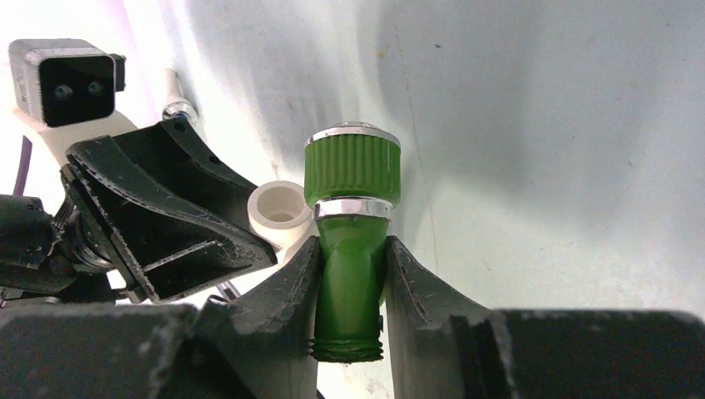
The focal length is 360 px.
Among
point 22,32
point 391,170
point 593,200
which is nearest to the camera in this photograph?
point 593,200

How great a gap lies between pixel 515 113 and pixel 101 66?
8.90 inches

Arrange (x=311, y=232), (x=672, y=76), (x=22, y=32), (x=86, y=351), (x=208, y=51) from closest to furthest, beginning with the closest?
(x=86, y=351) → (x=672, y=76) → (x=311, y=232) → (x=208, y=51) → (x=22, y=32)

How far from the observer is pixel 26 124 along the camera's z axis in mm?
196

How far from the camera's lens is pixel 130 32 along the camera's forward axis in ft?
2.110

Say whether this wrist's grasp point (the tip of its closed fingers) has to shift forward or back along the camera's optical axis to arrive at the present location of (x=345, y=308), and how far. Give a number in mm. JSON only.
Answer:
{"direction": "back", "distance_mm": 39}

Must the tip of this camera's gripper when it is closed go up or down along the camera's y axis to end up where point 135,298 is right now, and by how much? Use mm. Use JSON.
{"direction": "down", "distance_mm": 39}

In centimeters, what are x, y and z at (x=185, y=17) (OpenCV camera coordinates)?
(-17.0, -18.2, 35.5)

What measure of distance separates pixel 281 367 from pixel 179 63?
0.460m

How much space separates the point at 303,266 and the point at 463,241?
0.077m

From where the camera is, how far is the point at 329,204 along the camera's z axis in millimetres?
126

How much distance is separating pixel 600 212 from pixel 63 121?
26.5 cm

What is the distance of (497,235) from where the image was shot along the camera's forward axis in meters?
0.138

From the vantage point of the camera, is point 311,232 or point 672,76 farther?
point 311,232

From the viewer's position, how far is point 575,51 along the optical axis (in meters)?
0.097

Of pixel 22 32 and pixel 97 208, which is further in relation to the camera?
pixel 22 32

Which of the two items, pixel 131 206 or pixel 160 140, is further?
pixel 160 140

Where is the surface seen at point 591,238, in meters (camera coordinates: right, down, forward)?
(0.073, 0.012, 0.110)

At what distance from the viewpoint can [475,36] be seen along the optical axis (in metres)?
0.119

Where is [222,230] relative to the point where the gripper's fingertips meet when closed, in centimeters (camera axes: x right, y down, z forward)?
(-6.9, -0.2, 3.7)

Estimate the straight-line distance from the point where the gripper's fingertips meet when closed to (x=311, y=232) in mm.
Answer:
49

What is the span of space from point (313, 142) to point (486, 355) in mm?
110

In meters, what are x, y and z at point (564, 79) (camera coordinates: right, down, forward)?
(0.060, -0.035, 0.102)

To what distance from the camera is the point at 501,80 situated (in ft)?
0.383

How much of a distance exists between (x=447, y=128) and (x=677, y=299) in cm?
8.8

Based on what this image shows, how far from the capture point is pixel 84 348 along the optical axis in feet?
0.106

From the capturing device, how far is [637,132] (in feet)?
0.302
